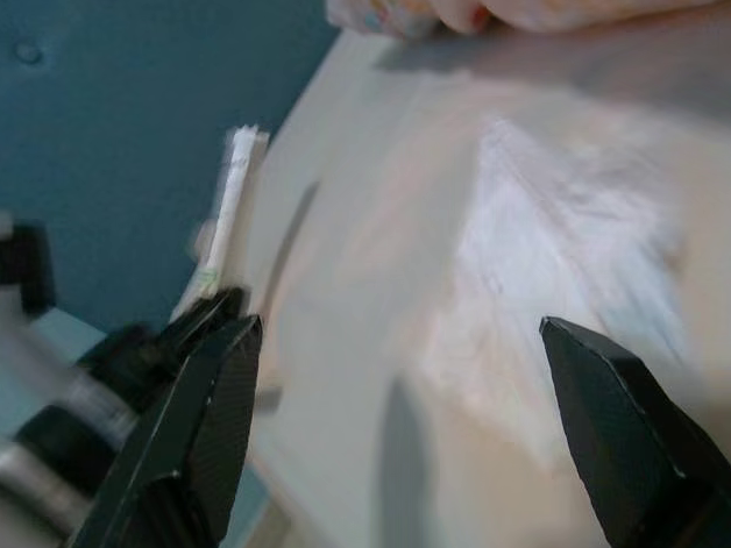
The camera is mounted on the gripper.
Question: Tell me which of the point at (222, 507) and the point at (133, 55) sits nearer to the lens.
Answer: The point at (222, 507).

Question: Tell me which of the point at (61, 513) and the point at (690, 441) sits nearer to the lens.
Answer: The point at (690, 441).

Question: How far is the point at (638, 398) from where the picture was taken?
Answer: 7.5 centimeters.

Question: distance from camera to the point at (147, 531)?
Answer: 6.2 centimeters.

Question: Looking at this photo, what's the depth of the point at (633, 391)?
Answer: 7.6 centimeters.

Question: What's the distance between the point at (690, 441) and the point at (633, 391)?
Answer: 1.0 centimeters.

